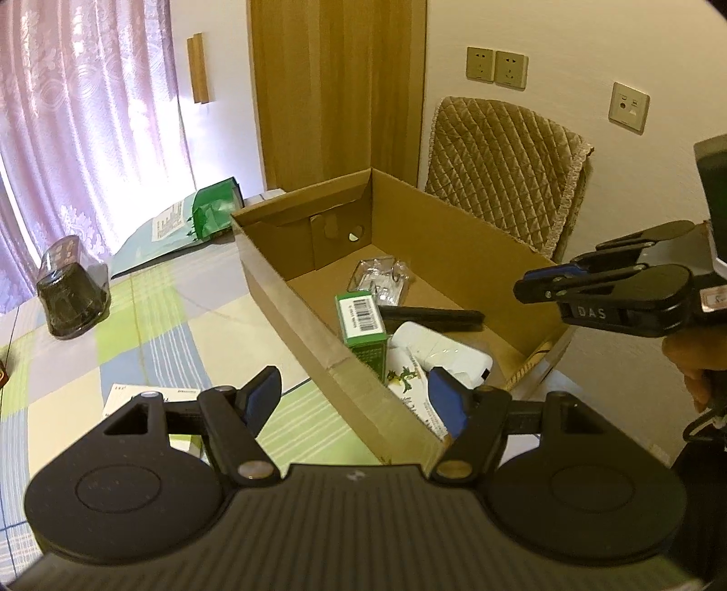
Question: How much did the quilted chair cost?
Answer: Can't tell from the photo.

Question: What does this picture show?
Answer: A black gripper is in front of a table with a pastel checked cloth and an open cardboard box of small items, while another gripper device is held by a hand on the right, near a chair with a quilted cover.

Question: Has the open cardboard box at (291, 291) got more than 60cm of space between it and the camera? Format: JSON
Answer: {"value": false}

Question: In this image, which is closer: the point at (214, 209) or the upright green medicine box at (364, 318)? Format: JSON
Answer: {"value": "upright green medicine box"}

Question: what is distance of pixel (193, 104) to the camera
(in centimetres) Format: JSON
Answer: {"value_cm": 95.1}

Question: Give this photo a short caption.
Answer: A gripper faces an open cardboard box of assorted items on a checked tablecloth.

